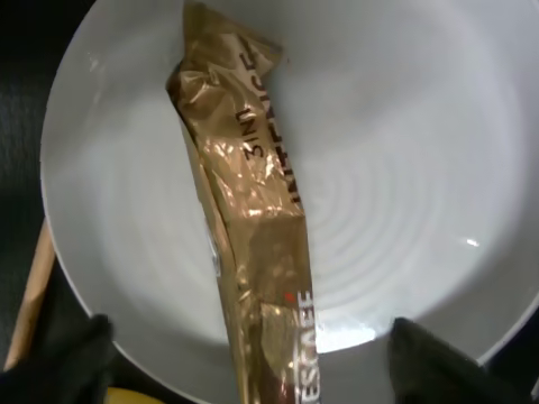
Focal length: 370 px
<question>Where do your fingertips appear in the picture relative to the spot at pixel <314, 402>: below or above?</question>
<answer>The fingertips appear above the spot at pixel <314, 402> in the picture.</answer>
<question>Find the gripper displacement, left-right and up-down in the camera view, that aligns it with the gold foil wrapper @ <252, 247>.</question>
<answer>Shift 0.1 centimeters to the right and 0.3 centimeters up.</answer>
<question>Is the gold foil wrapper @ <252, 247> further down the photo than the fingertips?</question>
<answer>No.</answer>
